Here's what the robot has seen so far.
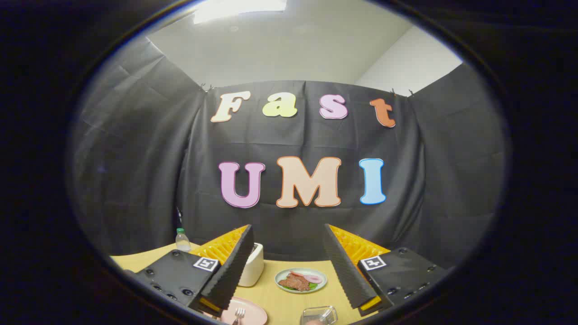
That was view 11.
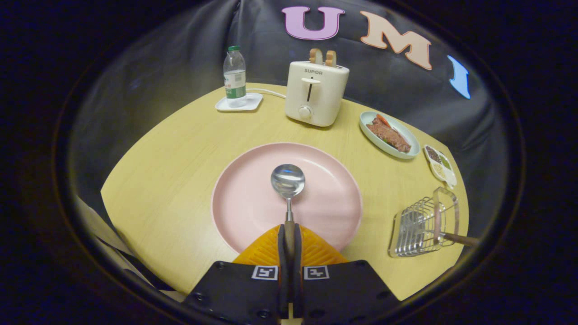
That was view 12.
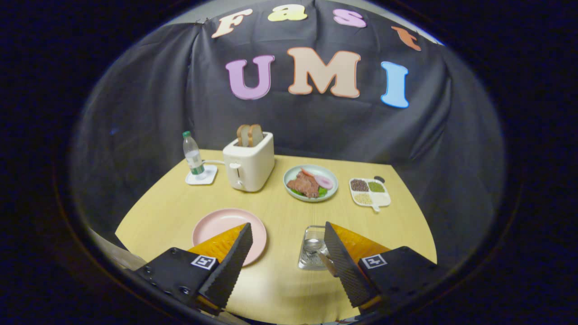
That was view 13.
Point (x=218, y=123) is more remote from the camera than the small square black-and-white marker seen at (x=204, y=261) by 71.2 cm.
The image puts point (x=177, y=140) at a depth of 75.5 cm.
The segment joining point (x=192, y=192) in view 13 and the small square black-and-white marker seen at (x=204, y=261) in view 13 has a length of 54.6 cm.
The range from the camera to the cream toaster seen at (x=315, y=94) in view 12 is 27.7 cm.
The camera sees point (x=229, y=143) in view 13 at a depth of 84.3 cm.
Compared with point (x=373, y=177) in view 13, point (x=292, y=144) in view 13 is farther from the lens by 19.0 cm.
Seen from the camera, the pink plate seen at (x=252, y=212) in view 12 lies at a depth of 19.9 cm.
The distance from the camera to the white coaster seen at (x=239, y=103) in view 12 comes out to 39.4 cm.
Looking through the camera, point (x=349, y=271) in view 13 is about 6.6 cm away.
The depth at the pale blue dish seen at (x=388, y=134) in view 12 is 30.3 cm.
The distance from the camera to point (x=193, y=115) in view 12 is 38.0 cm.
